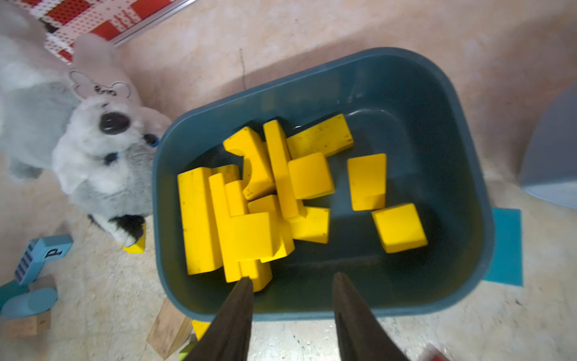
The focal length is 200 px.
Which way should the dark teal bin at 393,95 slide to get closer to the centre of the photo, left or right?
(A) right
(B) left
B
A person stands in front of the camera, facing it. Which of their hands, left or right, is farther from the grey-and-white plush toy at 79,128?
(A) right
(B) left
B
